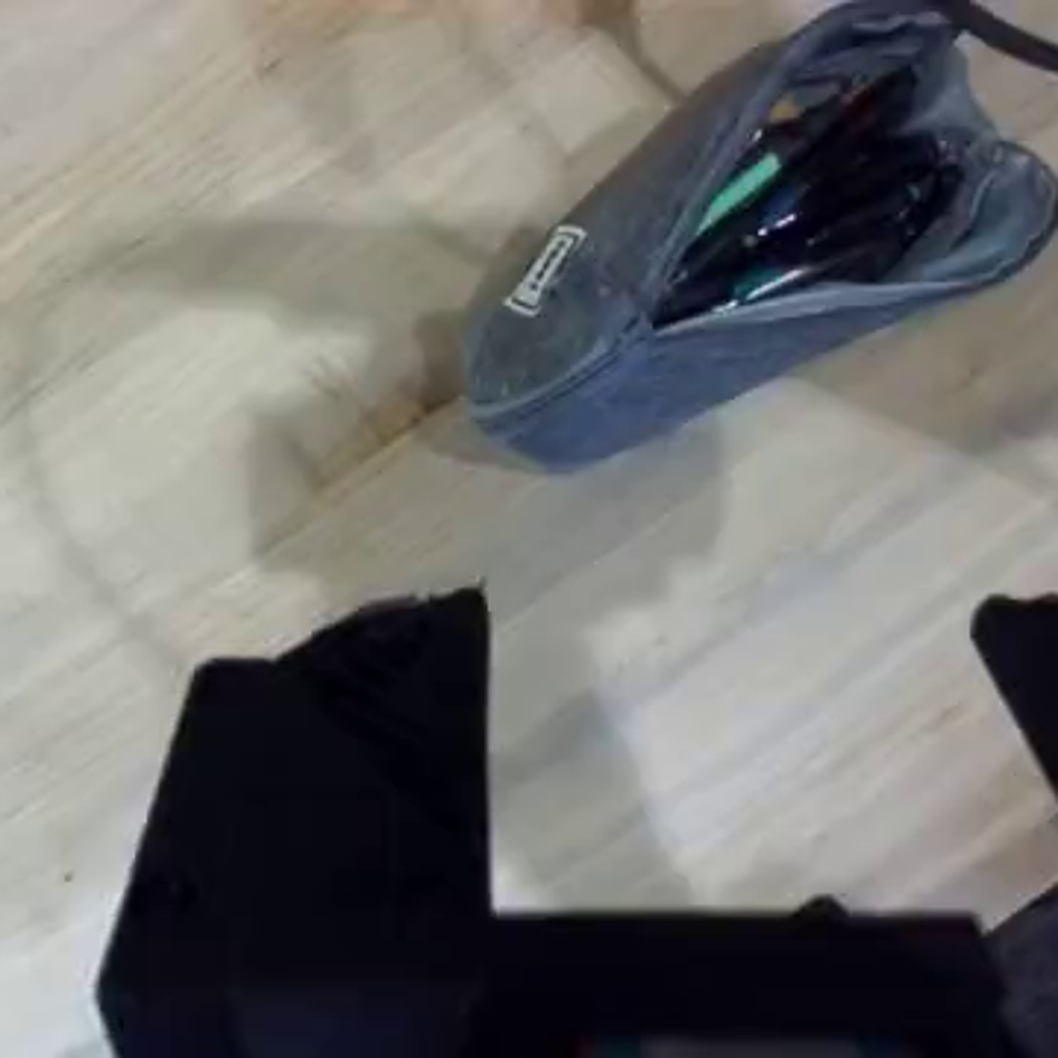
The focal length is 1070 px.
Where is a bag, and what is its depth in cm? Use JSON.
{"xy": [739, 310], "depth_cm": 36.4}
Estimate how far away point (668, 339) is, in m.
0.36
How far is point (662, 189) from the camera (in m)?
0.36
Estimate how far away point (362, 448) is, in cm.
44.1
